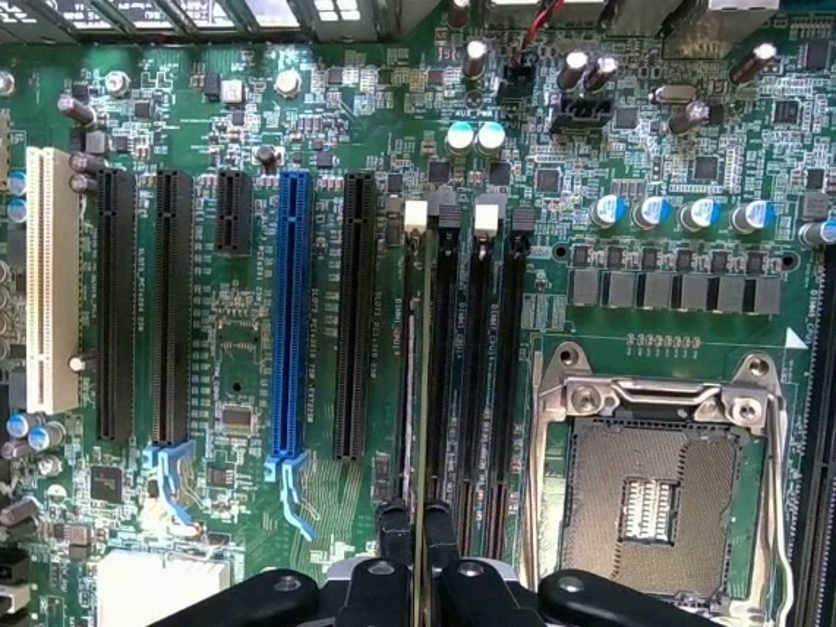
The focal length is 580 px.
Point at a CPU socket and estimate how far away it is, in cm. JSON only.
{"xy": [644, 497], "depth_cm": 18.0}
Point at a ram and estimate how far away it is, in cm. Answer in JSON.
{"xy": [416, 381], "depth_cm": 18.6}
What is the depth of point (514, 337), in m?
0.178
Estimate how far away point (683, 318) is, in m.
0.176
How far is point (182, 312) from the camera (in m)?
0.193
